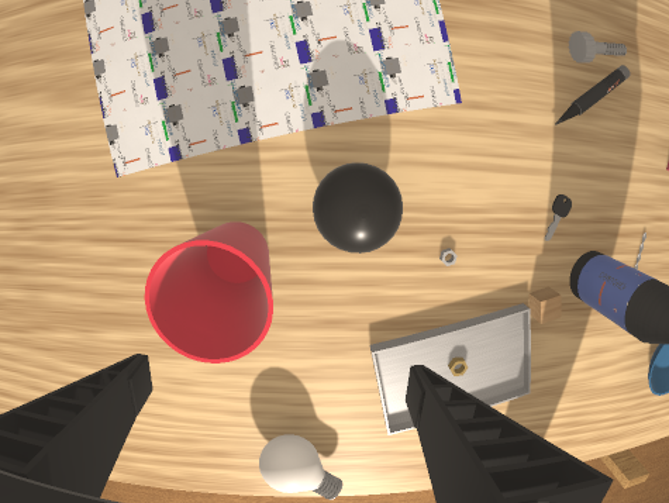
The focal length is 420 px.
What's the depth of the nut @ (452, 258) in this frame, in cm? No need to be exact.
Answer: 36 cm
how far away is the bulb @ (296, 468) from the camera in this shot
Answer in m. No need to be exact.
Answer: 0.35 m
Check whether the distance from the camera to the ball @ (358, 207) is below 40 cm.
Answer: Yes
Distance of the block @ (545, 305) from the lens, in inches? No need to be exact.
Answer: 14 in
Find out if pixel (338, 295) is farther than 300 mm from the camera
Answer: Yes
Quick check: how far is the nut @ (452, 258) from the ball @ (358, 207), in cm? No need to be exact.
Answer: 12 cm
